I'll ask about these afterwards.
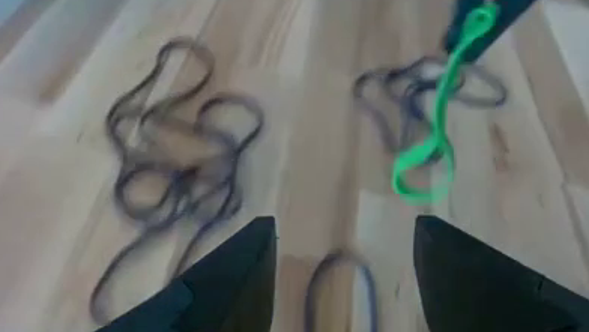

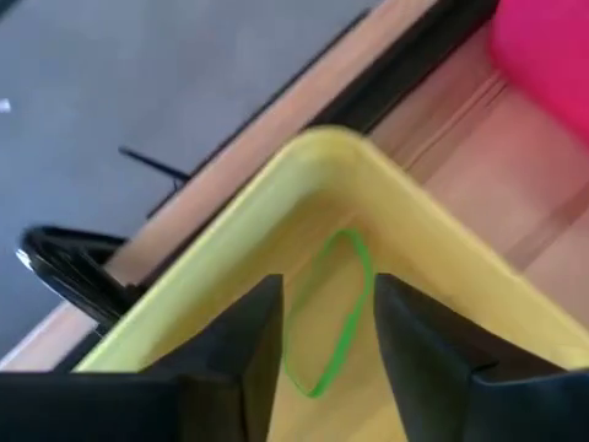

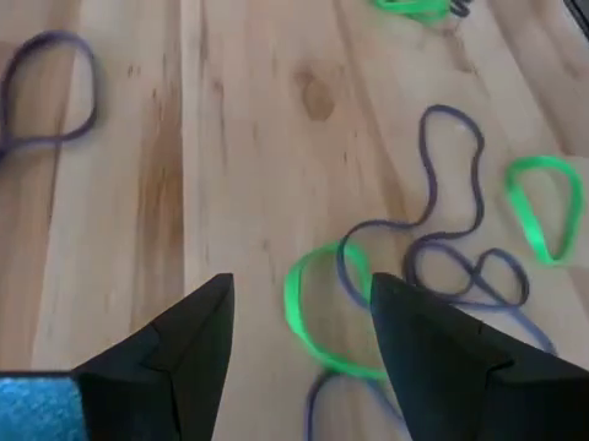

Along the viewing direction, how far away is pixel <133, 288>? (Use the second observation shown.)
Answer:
Maybe 17.6 cm.
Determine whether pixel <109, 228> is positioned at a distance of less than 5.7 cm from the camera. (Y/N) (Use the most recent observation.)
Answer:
N
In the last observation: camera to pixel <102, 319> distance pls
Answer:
Close to 11.9 cm.
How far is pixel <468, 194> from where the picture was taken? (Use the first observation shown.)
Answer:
Around 28.7 cm.
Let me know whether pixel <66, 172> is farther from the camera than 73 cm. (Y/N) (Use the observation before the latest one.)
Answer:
Y
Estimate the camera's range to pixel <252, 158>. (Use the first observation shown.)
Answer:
It's roughly 27.7 cm from the lens.
